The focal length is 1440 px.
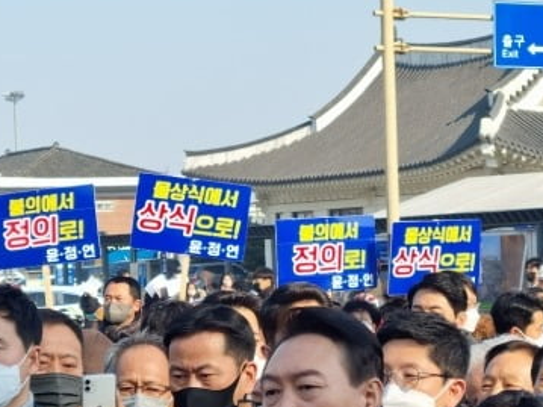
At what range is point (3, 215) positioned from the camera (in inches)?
519

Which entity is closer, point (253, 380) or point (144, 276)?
point (253, 380)

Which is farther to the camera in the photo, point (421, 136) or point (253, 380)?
point (421, 136)

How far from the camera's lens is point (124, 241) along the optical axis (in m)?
24.5

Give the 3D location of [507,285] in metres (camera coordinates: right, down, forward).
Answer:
(3.04, 1.05, 18.62)

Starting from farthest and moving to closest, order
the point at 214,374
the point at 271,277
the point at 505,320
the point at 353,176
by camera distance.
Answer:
1. the point at 353,176
2. the point at 271,277
3. the point at 505,320
4. the point at 214,374

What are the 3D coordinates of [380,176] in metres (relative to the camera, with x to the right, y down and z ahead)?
(2.58, -0.64, 34.34)

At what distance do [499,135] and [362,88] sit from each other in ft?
35.5

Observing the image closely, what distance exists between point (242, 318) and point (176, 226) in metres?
7.57

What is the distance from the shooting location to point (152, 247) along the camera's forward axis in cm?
1278

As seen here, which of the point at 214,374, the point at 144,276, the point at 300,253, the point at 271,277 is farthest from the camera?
the point at 144,276

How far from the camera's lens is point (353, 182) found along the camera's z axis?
35538mm

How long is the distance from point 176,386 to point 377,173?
96.2 ft

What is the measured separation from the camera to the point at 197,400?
5.02 m

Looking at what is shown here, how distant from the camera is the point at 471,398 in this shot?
671 cm

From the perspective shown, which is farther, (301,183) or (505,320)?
(301,183)

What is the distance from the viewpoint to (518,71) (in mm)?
35670

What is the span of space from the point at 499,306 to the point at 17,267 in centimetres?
627

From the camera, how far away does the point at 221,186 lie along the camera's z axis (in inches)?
501

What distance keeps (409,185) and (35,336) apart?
97.8ft

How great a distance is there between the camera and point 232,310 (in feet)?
17.5

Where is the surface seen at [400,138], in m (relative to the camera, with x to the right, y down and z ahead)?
(3.53, -1.78, 39.84)

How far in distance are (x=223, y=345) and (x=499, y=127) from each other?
29328 mm
